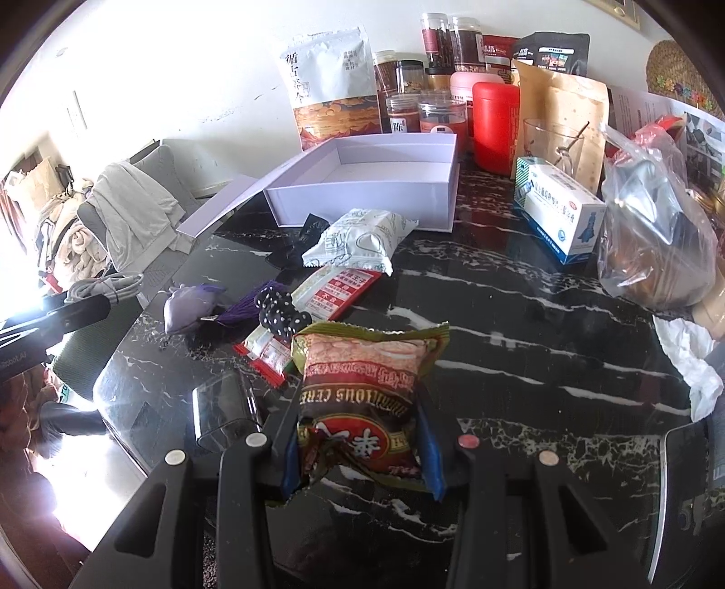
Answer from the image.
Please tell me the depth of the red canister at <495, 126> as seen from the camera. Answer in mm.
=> About 316 mm.
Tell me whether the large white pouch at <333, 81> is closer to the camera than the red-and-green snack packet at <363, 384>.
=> no
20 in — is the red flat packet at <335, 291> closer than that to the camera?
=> yes
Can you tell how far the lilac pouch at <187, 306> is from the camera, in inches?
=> Maybe 9.5 in.
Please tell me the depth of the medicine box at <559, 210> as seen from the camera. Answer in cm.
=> About 21.2 cm from the camera.
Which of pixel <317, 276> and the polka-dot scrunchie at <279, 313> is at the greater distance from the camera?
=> pixel <317, 276>
